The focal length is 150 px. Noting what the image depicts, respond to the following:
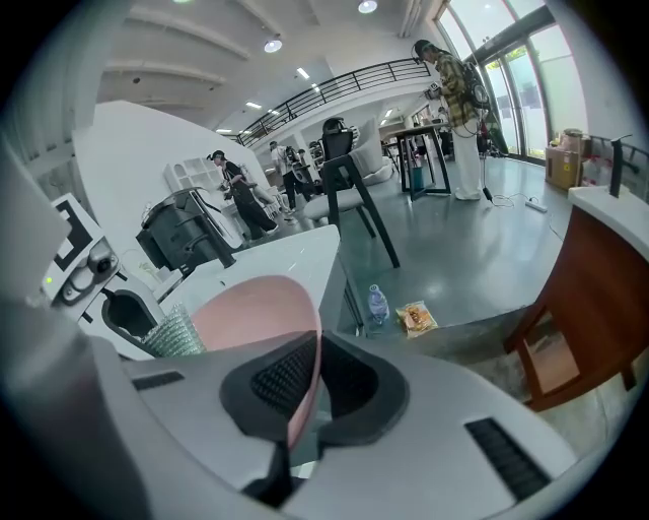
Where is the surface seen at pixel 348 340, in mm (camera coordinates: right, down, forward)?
(16, 55, 91)

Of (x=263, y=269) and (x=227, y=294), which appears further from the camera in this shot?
(x=263, y=269)

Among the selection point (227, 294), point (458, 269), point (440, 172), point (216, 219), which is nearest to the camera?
point (227, 294)

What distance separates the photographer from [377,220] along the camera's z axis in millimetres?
683

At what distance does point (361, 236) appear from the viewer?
4.246 ft

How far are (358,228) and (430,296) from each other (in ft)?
3.215

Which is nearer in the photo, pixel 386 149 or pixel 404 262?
pixel 404 262

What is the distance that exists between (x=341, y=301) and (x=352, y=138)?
6.099 feet

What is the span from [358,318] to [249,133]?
691.1 centimetres

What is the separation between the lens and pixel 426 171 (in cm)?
167.1

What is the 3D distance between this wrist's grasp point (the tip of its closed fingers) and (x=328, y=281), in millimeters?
129

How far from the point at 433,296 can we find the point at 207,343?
78.1 centimetres

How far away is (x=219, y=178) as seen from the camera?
2478 mm

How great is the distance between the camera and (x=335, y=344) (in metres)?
0.089

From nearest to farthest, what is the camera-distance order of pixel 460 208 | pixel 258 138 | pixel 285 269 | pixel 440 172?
pixel 285 269
pixel 460 208
pixel 440 172
pixel 258 138

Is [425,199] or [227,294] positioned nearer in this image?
[227,294]

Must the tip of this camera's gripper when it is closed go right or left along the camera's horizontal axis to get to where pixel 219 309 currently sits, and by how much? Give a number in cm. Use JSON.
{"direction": "left", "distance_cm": 14.7}

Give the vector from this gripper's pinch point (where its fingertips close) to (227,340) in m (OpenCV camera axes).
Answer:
(-0.116, 0.056, 0.057)

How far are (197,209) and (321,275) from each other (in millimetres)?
1583

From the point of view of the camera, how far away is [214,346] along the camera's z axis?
0.154m

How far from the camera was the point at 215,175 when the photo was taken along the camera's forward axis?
240.8 cm

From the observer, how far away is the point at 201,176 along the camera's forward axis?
2.128 metres

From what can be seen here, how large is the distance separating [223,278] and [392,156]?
4086 mm

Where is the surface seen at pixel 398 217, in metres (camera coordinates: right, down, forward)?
(0.706, -0.360, 1.332)

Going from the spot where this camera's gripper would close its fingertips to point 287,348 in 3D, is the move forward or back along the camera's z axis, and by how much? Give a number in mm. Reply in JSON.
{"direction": "back", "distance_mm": 29}

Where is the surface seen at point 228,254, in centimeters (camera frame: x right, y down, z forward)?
(-29.4, -0.5, 43.2)

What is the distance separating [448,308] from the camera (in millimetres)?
509
